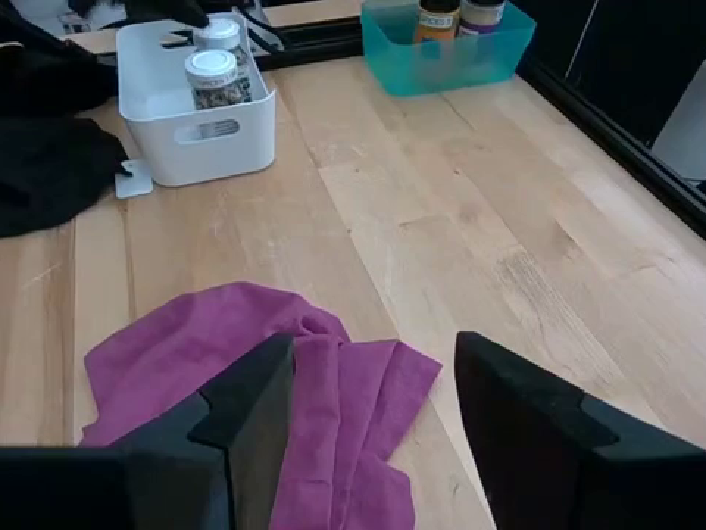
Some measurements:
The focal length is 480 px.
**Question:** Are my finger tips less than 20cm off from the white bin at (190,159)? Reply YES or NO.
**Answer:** NO

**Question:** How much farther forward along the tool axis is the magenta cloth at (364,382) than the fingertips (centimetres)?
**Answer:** 16cm

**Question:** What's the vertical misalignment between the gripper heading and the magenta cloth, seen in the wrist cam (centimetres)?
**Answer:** Down 12cm

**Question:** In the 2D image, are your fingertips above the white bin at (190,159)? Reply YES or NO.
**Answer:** NO

